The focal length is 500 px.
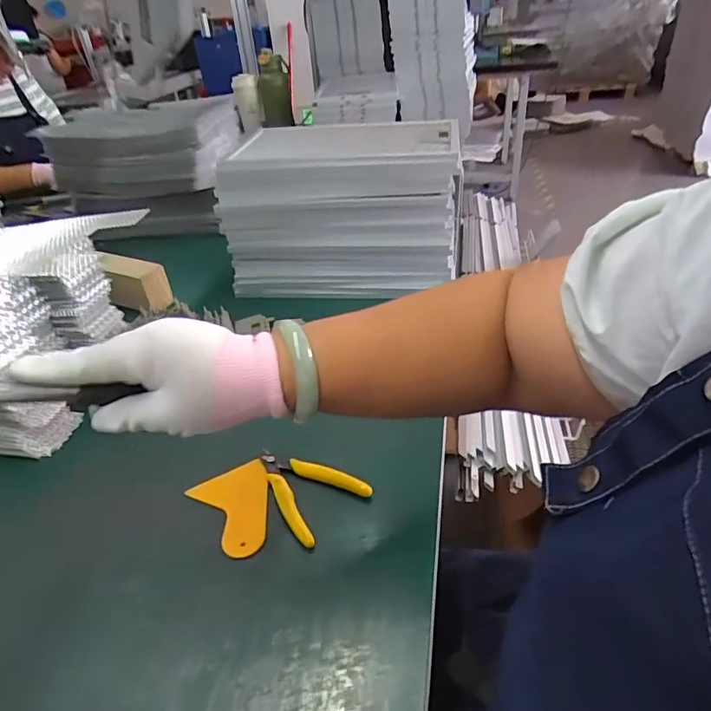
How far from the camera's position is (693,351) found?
22.7 centimetres

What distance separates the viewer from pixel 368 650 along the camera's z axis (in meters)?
0.357

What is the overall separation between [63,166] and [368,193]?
28.19 inches

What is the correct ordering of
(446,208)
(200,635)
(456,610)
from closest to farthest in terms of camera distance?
(200,635) < (456,610) < (446,208)

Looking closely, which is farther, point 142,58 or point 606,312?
point 142,58

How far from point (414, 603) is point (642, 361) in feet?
0.809

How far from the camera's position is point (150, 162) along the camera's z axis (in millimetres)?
938

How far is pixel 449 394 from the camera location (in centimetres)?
37.2

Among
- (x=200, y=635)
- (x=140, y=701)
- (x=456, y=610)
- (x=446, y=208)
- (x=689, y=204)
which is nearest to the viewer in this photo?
(x=689, y=204)

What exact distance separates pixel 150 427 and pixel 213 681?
0.189 meters

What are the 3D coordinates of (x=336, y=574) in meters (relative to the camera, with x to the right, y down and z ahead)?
(-0.015, 0.180, 0.409)

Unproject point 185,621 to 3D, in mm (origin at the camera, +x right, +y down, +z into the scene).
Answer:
(-133, 208, 389)

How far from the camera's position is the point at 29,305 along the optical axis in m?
0.575

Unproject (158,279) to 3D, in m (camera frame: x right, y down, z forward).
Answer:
(-0.294, -0.113, 0.743)

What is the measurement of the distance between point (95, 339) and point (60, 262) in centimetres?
9.8

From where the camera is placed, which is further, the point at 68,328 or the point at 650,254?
the point at 68,328

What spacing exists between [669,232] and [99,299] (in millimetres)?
597

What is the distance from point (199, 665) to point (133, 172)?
2.920ft

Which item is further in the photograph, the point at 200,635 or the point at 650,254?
the point at 200,635

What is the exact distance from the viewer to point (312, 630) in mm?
370

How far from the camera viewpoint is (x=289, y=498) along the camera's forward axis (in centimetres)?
46.1

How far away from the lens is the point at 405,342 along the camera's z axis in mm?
353

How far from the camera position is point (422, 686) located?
33.5 cm
